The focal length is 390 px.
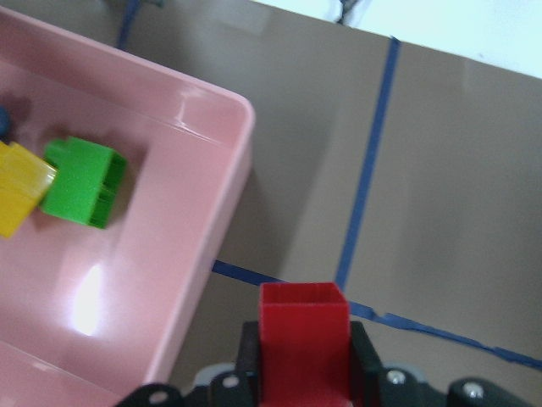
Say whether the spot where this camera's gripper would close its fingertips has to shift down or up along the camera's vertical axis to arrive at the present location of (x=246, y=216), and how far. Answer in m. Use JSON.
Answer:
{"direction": "up", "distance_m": 0.047}

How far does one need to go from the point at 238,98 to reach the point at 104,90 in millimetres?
148

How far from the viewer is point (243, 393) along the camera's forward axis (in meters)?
0.107

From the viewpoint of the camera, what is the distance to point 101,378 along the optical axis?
12.54 inches

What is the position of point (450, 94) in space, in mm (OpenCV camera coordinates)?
(155, -95, 342)

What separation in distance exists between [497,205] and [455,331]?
11.0 centimetres

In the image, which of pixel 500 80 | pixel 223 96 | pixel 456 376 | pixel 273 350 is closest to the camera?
pixel 273 350

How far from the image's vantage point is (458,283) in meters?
0.320

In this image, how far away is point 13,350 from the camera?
12.79 inches

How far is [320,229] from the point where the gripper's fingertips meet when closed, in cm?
17.6

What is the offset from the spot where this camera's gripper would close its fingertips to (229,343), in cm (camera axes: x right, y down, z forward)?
(-4.7, 5.6, 15.9)

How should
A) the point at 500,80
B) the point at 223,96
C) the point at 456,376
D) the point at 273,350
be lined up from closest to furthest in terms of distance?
the point at 273,350 < the point at 223,96 < the point at 456,376 < the point at 500,80

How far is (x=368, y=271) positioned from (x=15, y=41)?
32.4cm

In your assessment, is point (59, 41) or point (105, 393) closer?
point (59, 41)

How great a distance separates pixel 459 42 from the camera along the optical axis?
401mm

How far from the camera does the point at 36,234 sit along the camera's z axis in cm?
33.7

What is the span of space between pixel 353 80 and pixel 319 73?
0.031 meters

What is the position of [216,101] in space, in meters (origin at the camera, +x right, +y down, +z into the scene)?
(-0.036, -0.066, 0.253)

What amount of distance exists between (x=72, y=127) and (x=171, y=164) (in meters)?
0.096

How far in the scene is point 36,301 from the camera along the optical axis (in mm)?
329

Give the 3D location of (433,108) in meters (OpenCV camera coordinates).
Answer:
(0.139, -0.083, 0.341)

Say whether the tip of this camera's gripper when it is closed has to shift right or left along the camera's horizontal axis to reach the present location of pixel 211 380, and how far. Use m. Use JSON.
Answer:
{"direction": "left", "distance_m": 0.029}

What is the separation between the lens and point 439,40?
405 mm

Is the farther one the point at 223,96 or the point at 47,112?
the point at 47,112

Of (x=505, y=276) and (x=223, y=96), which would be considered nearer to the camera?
(x=223, y=96)

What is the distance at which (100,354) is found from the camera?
32.1cm

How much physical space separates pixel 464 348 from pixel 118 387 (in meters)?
0.279
